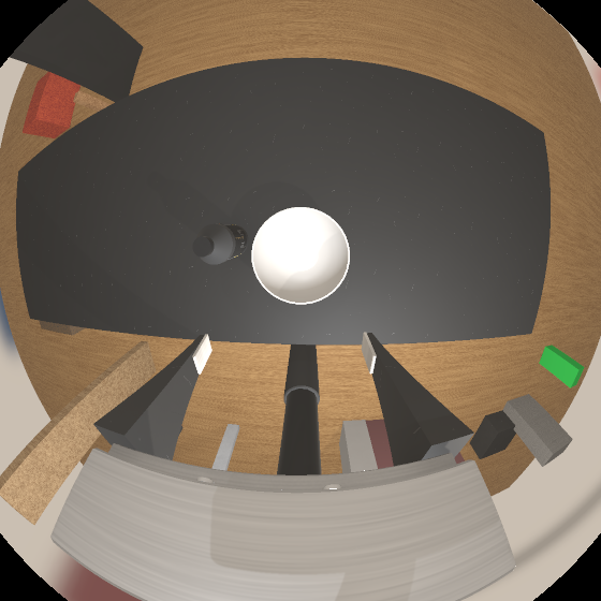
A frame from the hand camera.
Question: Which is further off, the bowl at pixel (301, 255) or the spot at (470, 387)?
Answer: Looks like the spot at (470, 387).

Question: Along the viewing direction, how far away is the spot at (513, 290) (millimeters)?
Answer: Somewhere near 469 mm.

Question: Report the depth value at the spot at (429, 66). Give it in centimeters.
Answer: Looks like 82.3 cm.

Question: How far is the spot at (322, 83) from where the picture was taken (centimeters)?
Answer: Roughly 35.0 cm from the viewpoint.

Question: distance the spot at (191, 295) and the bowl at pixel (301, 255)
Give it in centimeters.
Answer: Approximately 26.2 cm.

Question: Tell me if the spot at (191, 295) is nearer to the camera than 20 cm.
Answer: no

